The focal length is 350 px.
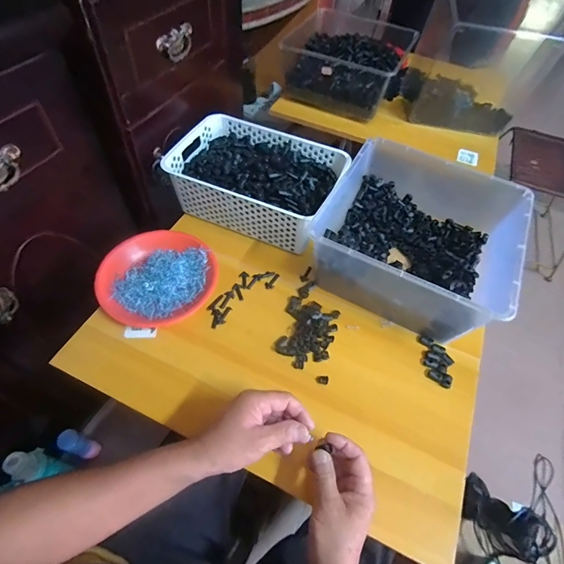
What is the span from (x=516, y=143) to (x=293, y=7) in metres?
0.964

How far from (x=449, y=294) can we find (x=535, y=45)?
34.73 inches

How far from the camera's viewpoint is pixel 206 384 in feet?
1.683

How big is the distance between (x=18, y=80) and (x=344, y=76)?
0.752 m

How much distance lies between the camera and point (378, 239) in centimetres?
67.7

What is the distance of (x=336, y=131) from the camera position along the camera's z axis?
39.55 inches

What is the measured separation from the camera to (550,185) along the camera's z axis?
1.162m

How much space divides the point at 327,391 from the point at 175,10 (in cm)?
64.7

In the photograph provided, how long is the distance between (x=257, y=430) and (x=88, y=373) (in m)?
0.290

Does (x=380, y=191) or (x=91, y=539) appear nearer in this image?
(x=91, y=539)

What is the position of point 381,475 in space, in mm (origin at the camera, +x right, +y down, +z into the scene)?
(140, 271, 487)

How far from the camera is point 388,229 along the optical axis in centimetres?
68.3

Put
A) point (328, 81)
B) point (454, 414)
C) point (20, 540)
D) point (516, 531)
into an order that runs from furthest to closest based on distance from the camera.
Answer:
point (328, 81) > point (516, 531) > point (454, 414) > point (20, 540)

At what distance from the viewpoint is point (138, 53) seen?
20.95 inches

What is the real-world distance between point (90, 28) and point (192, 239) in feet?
1.075

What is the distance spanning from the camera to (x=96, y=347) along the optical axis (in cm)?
52.5

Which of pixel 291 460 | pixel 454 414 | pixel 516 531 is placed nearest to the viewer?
pixel 291 460

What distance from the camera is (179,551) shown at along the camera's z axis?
454 mm

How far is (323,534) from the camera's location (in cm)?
35.5

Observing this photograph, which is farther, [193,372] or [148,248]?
[148,248]

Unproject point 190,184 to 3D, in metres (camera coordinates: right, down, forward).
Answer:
(-0.163, -0.173, 0.617)

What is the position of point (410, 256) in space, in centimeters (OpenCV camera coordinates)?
(24.5, -4.8, 66.5)

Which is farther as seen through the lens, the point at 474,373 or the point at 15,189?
the point at 474,373
